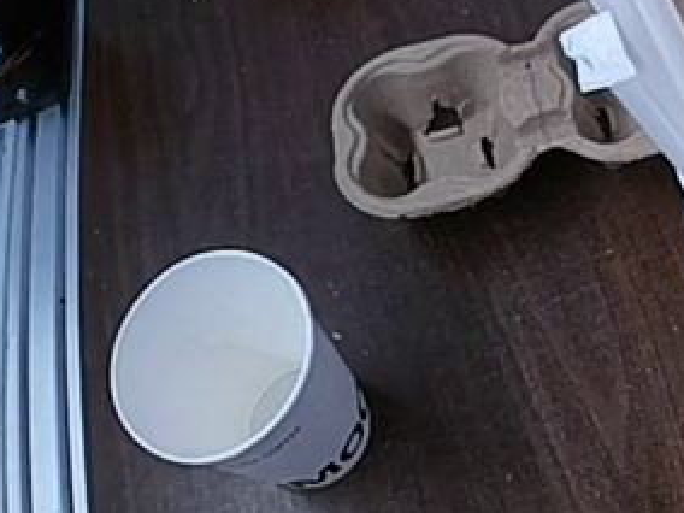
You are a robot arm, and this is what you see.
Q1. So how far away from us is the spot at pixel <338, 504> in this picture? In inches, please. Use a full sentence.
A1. The image puts the spot at pixel <338, 504> at a depth of 14.8 inches.

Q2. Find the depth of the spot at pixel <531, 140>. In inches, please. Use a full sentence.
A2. Along the camera's viewing axis, the spot at pixel <531, 140> is 15.4 inches out.

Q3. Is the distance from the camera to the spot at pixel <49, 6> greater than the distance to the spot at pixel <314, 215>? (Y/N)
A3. Y

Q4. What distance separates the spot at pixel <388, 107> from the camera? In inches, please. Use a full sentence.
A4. The distance between the lens and the spot at pixel <388, 107> is 17.6 inches.

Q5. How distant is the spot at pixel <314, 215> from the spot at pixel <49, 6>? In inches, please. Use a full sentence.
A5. Going straight from the spot at pixel <49, 6> to the spot at pixel <314, 215> covers 12.9 inches.

